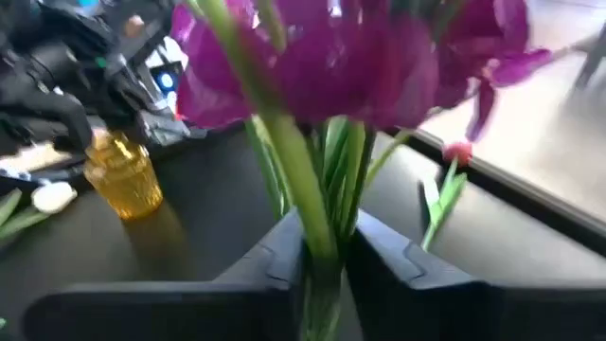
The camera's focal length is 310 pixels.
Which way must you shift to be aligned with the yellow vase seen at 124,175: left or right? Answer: left
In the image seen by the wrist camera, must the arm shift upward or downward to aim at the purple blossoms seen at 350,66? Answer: up
